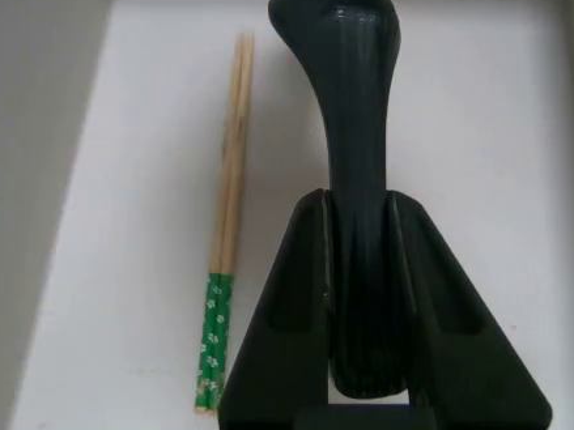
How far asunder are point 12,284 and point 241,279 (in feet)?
0.40

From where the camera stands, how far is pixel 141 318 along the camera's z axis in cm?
24.3

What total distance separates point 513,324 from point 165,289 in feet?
0.62

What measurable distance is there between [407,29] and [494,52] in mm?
55

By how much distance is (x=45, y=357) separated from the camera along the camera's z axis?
245 millimetres

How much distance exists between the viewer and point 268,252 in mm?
240

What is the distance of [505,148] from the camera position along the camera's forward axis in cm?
23.6

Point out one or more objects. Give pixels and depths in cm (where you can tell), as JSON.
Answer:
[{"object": "chopsticks", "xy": [224, 294], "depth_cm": 23.7}, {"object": "spoon", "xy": [341, 98]}]

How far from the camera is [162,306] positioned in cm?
24.2

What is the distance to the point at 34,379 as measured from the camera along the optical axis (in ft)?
0.80

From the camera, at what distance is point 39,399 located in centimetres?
24.0

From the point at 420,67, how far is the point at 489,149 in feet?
0.21

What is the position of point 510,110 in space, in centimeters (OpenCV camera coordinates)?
(13.1, -6.2, 24.0)

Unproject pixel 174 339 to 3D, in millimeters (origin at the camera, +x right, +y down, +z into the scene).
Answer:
(-60, 67, 238)

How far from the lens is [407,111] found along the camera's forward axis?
0.25 metres
